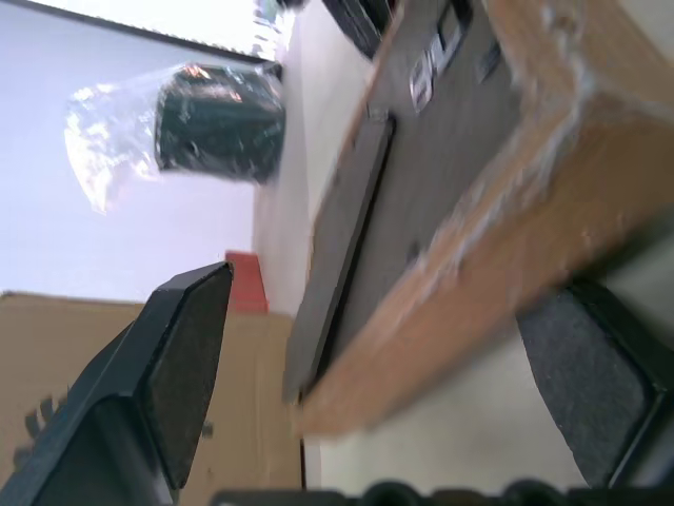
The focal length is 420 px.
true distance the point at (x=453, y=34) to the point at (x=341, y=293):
8.7 cm.
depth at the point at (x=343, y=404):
12.9 cm.
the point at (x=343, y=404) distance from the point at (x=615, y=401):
8.0 cm.
